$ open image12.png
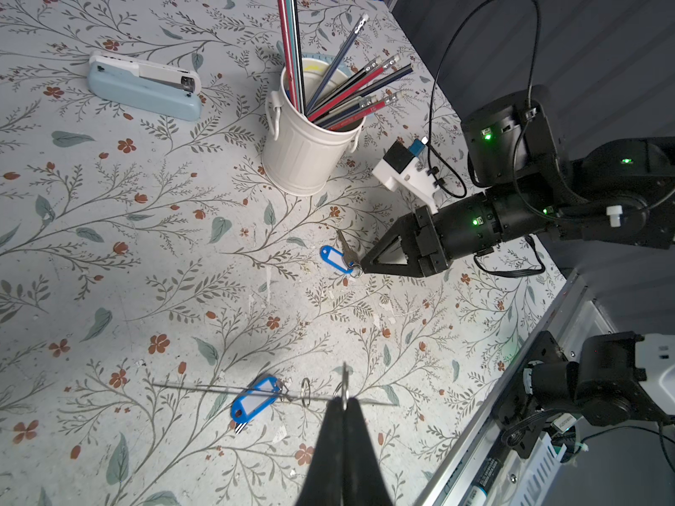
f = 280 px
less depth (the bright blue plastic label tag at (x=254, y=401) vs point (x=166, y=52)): the bright blue plastic label tag at (x=254, y=401)
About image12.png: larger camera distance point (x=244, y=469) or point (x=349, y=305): point (x=349, y=305)
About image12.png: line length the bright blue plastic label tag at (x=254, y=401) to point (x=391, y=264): 200 mm
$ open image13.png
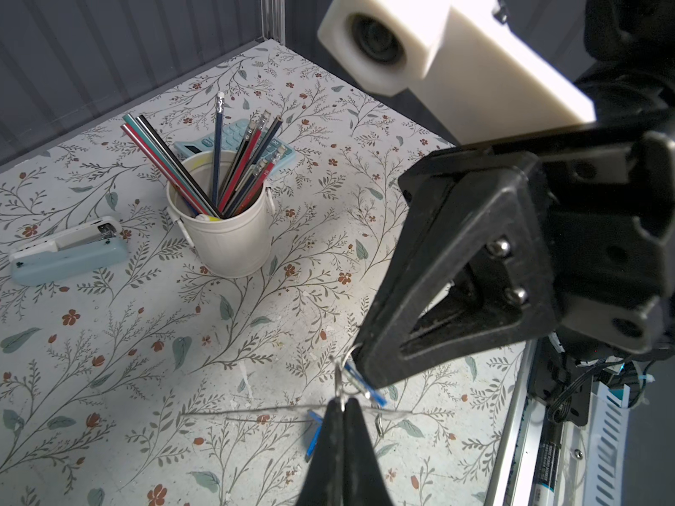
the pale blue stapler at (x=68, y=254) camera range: 323 mm
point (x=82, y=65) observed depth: 438 mm
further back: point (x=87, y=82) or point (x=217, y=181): point (x=87, y=82)
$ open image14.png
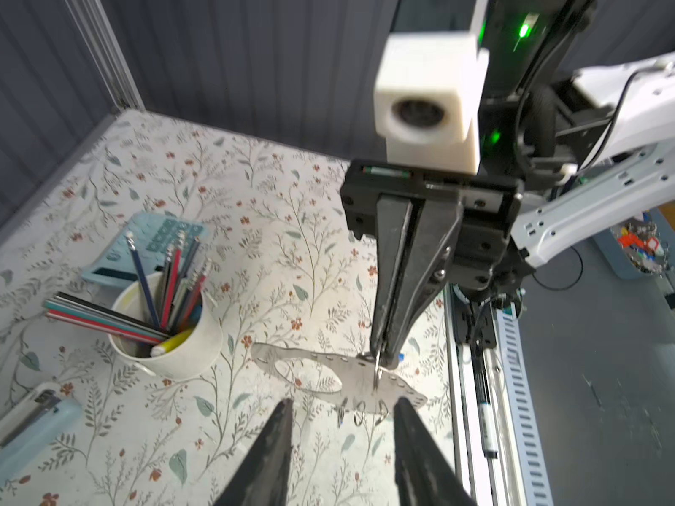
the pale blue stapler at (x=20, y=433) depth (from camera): 314 mm
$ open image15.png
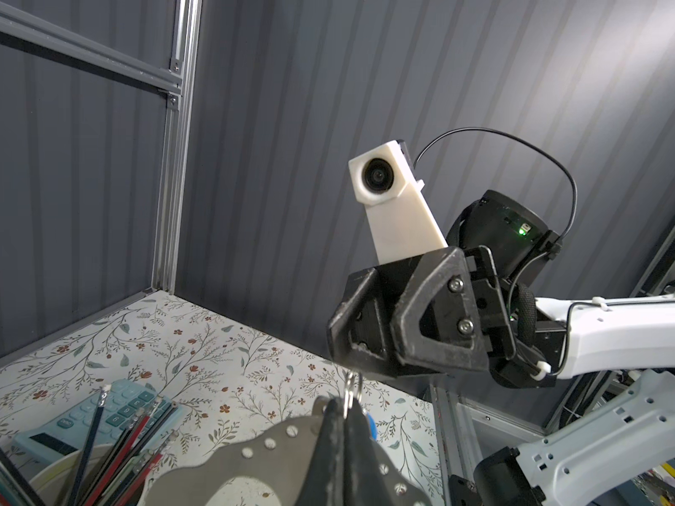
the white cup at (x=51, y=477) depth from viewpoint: 257 mm
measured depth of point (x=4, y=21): 345 mm
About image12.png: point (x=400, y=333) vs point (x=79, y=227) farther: point (x=400, y=333)
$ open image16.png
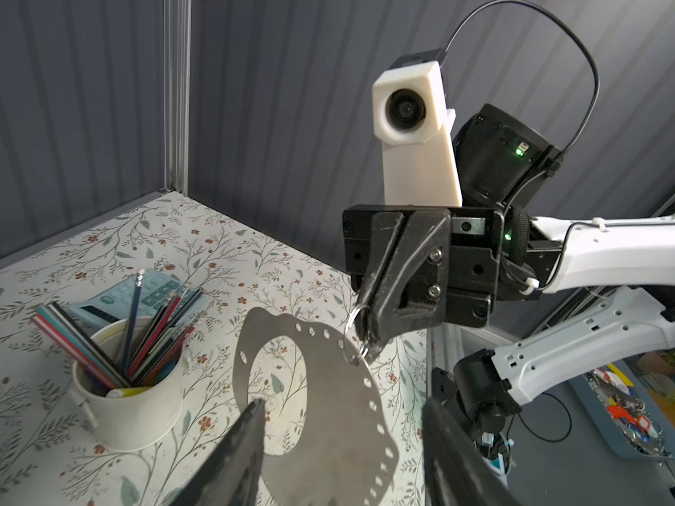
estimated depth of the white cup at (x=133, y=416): 292 mm
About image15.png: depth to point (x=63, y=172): 474 mm
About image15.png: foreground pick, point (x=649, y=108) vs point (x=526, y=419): point (x=649, y=108)
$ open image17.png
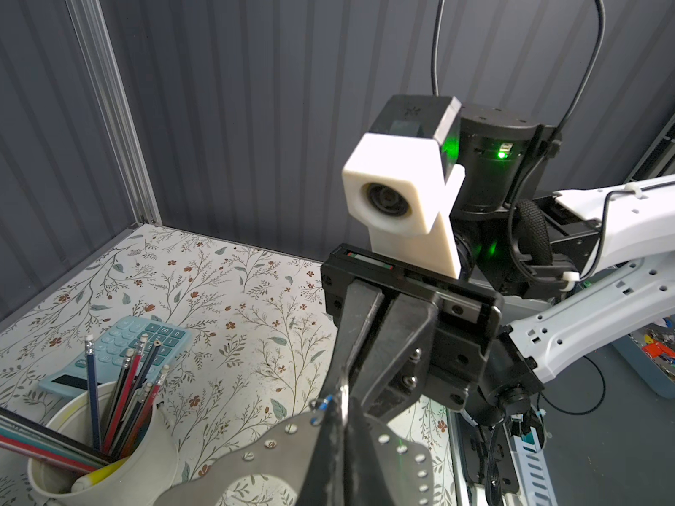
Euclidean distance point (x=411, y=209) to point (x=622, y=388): 687 mm
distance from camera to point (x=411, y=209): 106 mm
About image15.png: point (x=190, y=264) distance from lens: 750 mm
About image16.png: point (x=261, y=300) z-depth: 562 mm
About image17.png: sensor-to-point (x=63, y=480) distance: 269 mm
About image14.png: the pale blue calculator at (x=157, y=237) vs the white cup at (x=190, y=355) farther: the pale blue calculator
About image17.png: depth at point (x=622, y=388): 512 mm
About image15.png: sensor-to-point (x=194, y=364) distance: 546 mm
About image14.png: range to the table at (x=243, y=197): 554 mm
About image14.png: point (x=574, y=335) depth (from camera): 515 mm
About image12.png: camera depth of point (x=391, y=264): 343 mm
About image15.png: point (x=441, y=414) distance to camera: 610 mm
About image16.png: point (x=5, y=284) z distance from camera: 426 mm
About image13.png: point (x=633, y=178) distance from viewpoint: 80 mm
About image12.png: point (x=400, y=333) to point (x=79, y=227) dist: 358 mm
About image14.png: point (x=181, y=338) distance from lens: 334 mm
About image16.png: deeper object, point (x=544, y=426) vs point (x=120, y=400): point (x=544, y=426)
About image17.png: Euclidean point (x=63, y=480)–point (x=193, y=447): 127 mm
